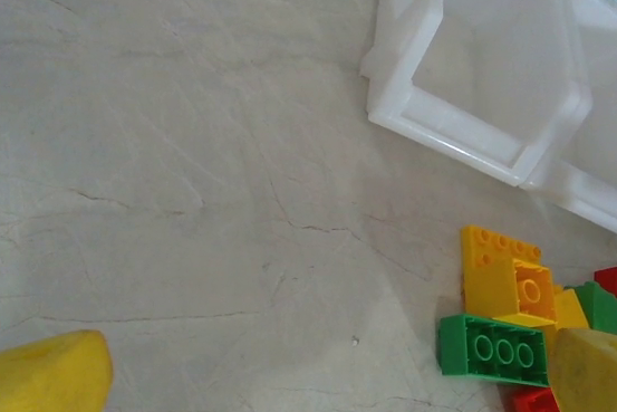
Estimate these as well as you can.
How much more must the gripper move forward for its fingers to be level with the green brick at (479, 347)? Give it in mm. Answer in JSON.
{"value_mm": 113}
Camera view: the green brick at (479, 347) left or right of the gripper? Answer in JSON.
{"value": "right"}
